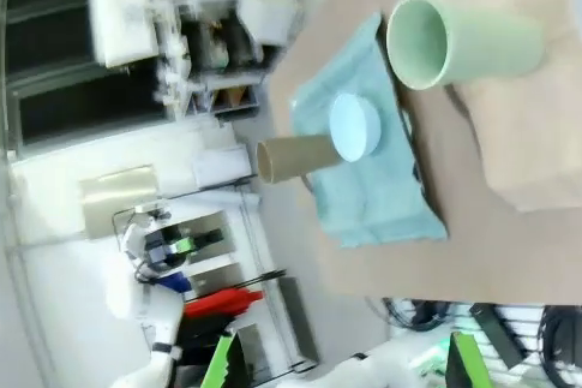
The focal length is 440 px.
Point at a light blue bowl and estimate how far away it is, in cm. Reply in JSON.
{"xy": [354, 118], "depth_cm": 69.0}
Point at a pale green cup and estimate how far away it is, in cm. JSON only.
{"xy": [509, 48], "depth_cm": 37.3}
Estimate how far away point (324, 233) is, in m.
1.041
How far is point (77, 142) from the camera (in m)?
3.778
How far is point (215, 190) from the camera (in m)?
4.276
